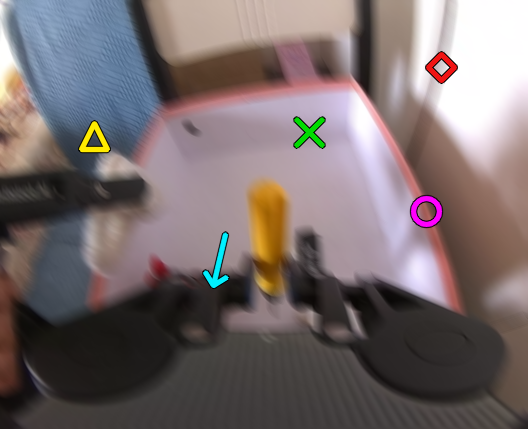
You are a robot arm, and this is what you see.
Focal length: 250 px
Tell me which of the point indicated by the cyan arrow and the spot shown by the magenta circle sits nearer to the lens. point indicated by the cyan arrow
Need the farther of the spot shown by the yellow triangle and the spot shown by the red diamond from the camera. spot shown by the yellow triangle
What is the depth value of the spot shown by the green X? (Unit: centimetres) 36.2
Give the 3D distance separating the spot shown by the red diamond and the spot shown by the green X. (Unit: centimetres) 24.8
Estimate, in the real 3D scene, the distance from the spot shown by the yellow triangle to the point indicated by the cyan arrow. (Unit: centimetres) 49.4
